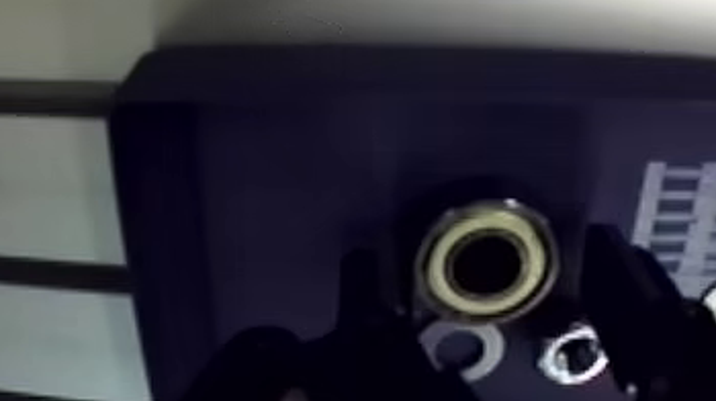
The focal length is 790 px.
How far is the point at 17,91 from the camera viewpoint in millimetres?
176

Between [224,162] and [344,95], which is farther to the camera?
[224,162]

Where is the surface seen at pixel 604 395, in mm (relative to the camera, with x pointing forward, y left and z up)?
(214, -71, -57)

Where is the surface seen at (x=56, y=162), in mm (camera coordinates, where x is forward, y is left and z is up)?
(181, 73, 9)

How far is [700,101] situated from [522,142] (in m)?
0.044

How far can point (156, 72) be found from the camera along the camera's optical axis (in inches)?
6.04

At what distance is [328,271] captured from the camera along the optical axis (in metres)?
0.191

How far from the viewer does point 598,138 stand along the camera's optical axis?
6.88 inches

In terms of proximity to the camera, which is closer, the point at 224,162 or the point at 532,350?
the point at 224,162

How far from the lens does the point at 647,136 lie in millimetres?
174

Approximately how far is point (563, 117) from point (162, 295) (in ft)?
0.320

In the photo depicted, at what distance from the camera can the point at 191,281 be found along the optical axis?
180mm

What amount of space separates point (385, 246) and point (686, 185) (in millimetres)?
75

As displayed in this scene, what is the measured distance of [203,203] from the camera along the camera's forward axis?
0.181m

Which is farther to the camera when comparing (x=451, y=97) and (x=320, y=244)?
(x=320, y=244)

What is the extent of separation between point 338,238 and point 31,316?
3.57 inches

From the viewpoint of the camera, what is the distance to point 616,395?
0.702ft

